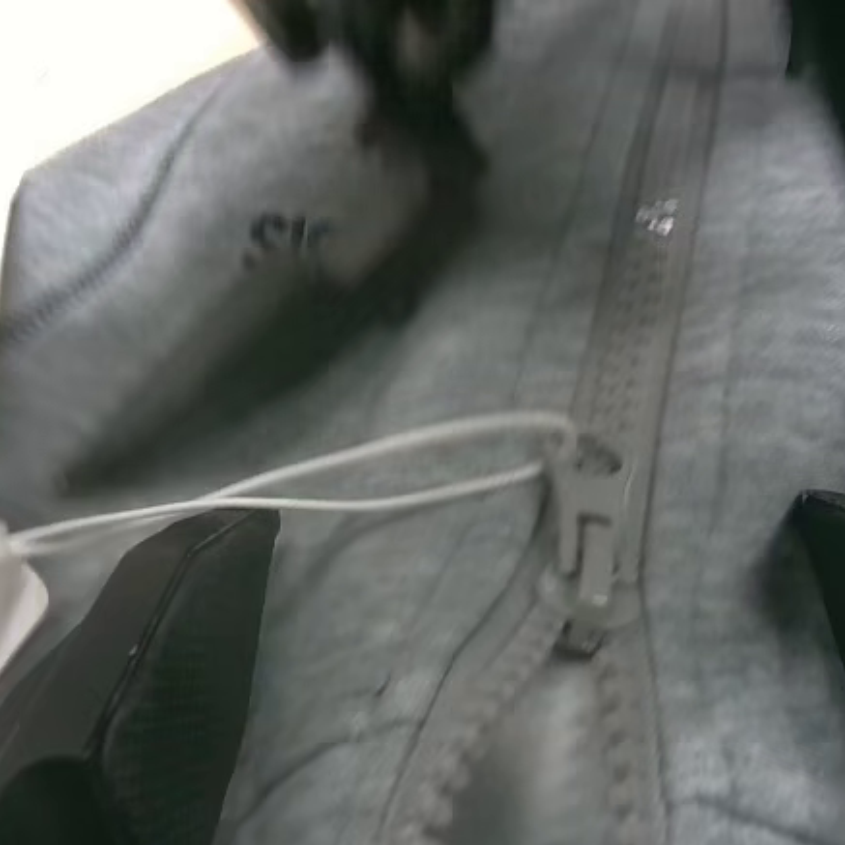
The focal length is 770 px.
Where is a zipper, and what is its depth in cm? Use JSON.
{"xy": [571, 604], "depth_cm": 9.0}
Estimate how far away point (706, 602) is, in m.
0.09
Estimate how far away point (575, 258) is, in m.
0.12
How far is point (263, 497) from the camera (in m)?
0.11
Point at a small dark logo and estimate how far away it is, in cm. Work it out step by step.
Location: (300, 236)
Endpoints: (250, 240), (323, 240)
Apparent span = 323 - 250 = 73 px
Real span: about 1.2 cm
Distance = focal length * real span / apparent span = 770 * 1.2 / 73 = 12.7 cm
